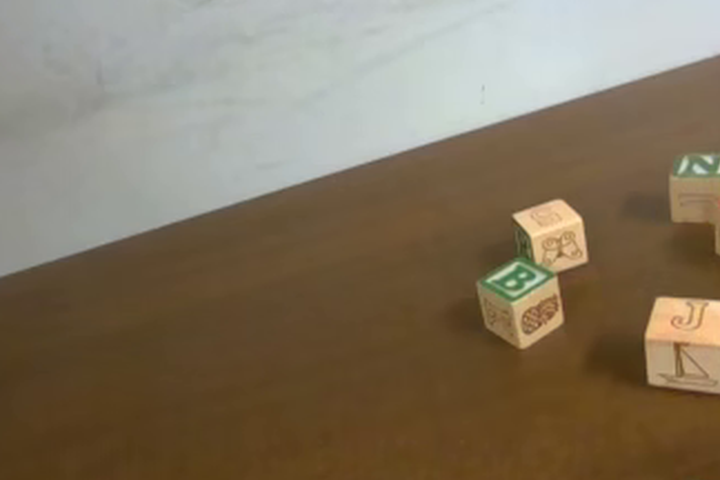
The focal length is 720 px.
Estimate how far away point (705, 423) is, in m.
0.30
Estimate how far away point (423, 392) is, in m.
0.36
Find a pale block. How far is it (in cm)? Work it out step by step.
Position in the image: (690, 323)
Edge pixels: (690, 298), (690, 390)
Size in pixels = 390 - 298 = 92 px
Real size ≈ 3.9 cm
Distance from the camera = focal length × real size / size in pixels = 720 × 3.9 / 92 = 30.5 cm
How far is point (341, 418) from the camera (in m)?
0.36
